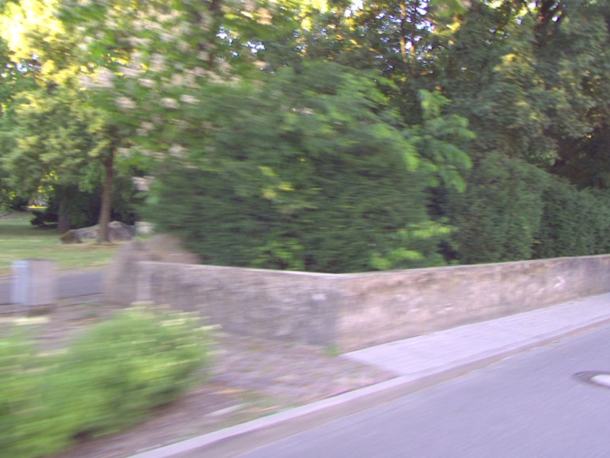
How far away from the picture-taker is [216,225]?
7634 mm

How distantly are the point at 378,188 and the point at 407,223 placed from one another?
0.78 meters

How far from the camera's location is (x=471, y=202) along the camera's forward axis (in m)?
12.1

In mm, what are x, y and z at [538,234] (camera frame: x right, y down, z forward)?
(5723, 137, 15303)

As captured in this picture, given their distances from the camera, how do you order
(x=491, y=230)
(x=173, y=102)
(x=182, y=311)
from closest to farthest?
(x=182, y=311)
(x=173, y=102)
(x=491, y=230)

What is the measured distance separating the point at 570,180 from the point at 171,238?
43.0 ft

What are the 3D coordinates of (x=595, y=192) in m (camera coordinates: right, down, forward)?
(7.62, -0.95, 16.60)

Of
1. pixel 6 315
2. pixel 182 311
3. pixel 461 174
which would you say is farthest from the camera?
pixel 461 174

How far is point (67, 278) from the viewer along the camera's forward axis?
35.8ft

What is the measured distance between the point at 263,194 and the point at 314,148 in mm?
863

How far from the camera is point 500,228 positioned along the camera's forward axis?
40.2 feet

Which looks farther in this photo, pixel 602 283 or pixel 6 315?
pixel 602 283

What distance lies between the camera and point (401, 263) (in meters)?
8.52

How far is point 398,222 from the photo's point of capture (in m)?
8.54

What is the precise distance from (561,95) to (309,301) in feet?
29.1

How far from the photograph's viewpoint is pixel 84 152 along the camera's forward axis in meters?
18.8

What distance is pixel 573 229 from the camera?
15.4 m

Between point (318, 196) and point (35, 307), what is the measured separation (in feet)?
14.0

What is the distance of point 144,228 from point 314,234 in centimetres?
280

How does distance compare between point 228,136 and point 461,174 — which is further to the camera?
point 461,174

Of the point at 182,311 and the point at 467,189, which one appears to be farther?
the point at 467,189

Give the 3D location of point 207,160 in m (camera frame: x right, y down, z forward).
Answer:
(-1.41, -0.95, 8.24)

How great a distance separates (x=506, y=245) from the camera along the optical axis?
1264 cm
